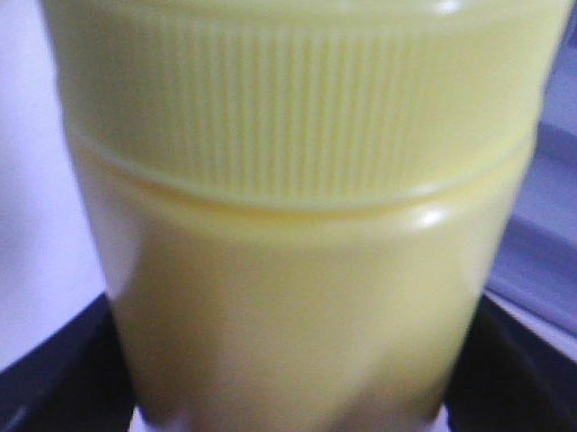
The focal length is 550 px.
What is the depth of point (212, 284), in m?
0.065
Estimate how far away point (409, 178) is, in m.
0.064
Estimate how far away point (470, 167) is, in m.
0.076
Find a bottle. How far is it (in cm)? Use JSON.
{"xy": [300, 91], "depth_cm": 5.3}
